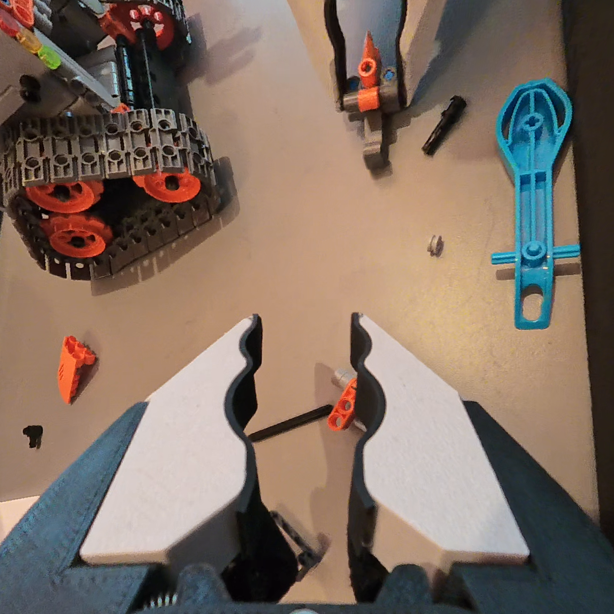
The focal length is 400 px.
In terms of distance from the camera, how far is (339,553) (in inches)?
6.32

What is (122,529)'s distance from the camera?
0.06 metres

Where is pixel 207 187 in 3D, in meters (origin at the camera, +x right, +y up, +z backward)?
(-0.053, 0.061, -0.223)

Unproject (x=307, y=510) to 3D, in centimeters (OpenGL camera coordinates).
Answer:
(0.0, -9.6, -17.2)

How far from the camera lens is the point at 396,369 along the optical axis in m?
0.10

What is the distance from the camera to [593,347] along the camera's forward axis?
13.7 centimetres

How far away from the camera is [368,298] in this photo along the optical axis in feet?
0.61

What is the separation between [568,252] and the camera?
14.3cm

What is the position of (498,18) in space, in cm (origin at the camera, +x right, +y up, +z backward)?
(8.4, 12.3, -19.4)

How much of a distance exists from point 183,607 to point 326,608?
0.02m

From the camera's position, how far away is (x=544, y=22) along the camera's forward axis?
184 millimetres

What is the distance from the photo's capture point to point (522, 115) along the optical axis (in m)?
0.17

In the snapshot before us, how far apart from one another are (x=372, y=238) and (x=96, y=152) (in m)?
0.14

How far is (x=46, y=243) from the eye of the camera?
0.821 ft
